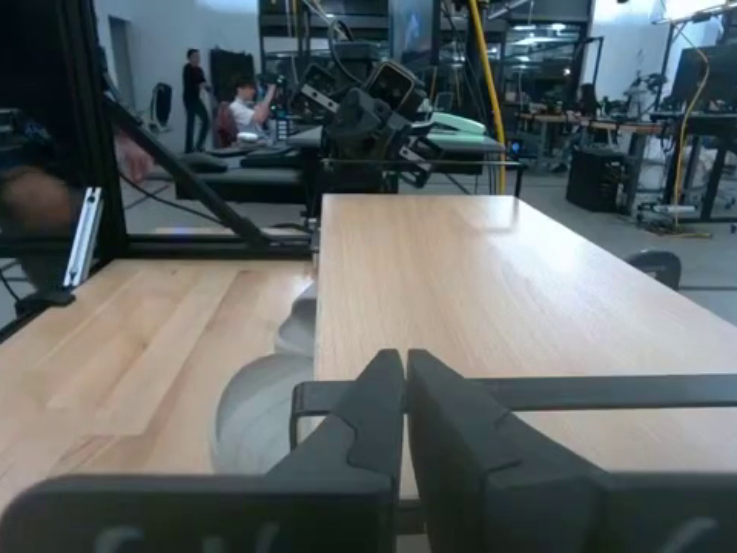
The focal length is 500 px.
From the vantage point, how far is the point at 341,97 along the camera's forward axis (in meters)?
0.582

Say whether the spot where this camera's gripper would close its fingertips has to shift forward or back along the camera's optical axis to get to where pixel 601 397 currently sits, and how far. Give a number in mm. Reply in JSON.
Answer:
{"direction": "forward", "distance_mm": 53}

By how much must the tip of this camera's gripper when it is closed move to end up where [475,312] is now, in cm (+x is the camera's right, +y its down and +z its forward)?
(4.3, -0.2, 13.3)

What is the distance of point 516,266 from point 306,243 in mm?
514

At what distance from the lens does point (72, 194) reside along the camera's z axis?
75.1 centimetres

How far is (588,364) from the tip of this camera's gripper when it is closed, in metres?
0.118

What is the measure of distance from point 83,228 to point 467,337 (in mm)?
652

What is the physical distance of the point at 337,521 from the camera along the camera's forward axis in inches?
1.39

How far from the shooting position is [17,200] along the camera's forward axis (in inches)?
29.58

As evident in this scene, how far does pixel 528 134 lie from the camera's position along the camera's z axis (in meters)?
5.300

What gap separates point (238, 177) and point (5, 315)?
581 mm

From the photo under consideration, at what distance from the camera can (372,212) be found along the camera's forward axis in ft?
1.430

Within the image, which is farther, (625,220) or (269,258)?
(625,220)

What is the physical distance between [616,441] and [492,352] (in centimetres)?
6.2

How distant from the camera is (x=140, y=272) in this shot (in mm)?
706

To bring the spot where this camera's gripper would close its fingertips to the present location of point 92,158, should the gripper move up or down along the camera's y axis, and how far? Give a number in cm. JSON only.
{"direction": "up", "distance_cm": 18.6}

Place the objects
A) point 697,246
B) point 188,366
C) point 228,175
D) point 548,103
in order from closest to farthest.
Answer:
point 188,366, point 228,175, point 697,246, point 548,103

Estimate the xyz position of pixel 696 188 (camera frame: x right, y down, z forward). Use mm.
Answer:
(2733, -737, 4148)

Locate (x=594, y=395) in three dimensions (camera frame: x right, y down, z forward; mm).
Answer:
(74, 39, 163)

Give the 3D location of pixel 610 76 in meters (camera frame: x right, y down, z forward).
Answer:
(2.341, -1.941, 4.818)

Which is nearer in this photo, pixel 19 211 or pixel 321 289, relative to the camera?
pixel 321 289

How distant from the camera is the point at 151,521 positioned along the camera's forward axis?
0.035 meters

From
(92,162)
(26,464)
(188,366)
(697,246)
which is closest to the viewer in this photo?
(26,464)

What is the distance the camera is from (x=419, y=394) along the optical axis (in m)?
0.090

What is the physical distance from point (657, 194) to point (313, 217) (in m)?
4.088

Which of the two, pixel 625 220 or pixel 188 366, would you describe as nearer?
pixel 188 366
